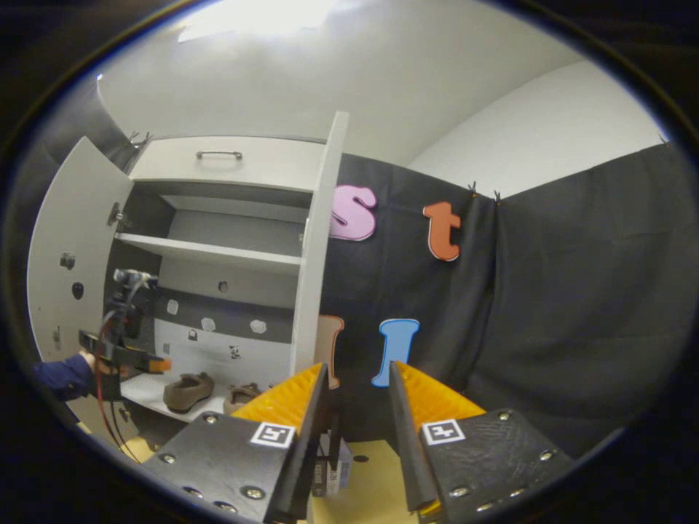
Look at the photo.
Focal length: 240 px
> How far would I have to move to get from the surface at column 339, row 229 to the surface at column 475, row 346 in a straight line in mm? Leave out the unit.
770
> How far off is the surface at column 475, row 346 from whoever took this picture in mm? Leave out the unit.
819
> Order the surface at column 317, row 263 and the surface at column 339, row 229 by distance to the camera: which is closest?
surface at column 317, row 263
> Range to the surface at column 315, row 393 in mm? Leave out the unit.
103
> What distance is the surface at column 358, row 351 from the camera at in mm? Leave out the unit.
756
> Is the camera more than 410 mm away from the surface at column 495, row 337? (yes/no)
Yes
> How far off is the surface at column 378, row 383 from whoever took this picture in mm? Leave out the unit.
758
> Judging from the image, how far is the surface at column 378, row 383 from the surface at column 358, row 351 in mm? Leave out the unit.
175
